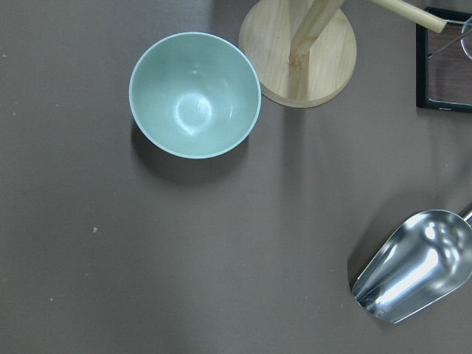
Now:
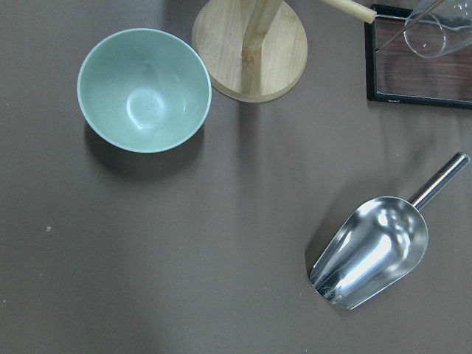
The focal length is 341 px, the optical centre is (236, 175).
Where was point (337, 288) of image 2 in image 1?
[379, 302]
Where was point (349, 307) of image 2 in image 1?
[392, 321]
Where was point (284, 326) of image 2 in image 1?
[324, 337]
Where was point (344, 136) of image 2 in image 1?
[392, 144]
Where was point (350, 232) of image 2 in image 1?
[396, 245]
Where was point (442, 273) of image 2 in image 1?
out of view
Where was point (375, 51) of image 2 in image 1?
[427, 56]
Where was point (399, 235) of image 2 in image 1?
[447, 250]
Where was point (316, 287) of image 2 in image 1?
[358, 300]
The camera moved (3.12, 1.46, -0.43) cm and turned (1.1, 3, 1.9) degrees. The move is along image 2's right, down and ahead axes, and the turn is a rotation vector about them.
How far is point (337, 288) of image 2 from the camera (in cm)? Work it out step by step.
In image 1: (379, 302)
Lens distortion: small
Without the rotation = (379, 302) rotated by (-1.1, -3, -1.9) degrees = (364, 302)
Disparity in x = 364 - 337 = 27 px
Pixels from centre = 364 - 236 = 128 px
Depth = (focal length * move right - pixels from centre * move ahead) / disparity = (341 * 3.12 - 128 * (-0.43)) / 27 = (1063.92 - (-55.04)) / 27 = 1118.96 / 27 = 41.4 cm
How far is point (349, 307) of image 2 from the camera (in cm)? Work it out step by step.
In image 1: (392, 321)
Lens distortion: small
Without the rotation = (392, 321) rotated by (-1.1, -3, -1.9) degrees = (377, 321)
Disparity in x = 377 - 349 = 28 px
Pixels from centre = 377 - 236 = 141 px
Depth = (focal length * move right - pixels from centre * move ahead) / disparity = (341 * 3.12 - 141 * (-0.43)) / 28 = (1063.92 - (-60.63)) / 28 = 1124.55 / 28 = 40.2 cm
